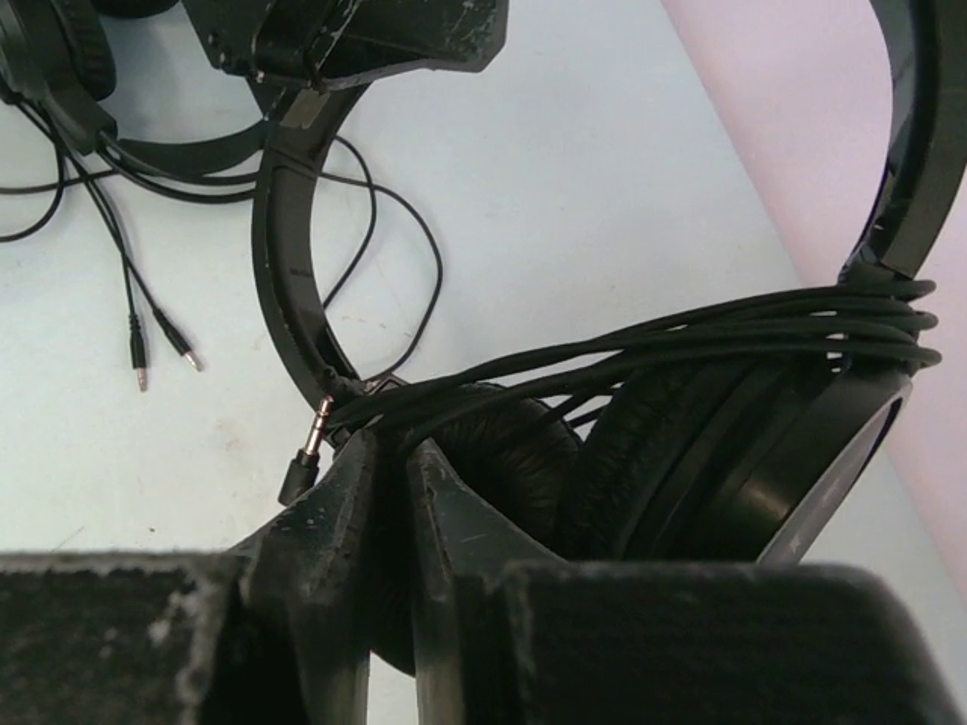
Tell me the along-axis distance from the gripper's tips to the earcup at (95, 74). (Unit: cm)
28.6 centimetres.

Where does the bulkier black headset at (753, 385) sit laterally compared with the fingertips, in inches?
2.7 inches right.

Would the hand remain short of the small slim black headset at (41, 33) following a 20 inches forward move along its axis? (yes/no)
No.

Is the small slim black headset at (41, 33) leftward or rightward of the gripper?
Left.

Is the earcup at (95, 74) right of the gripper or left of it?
Left.

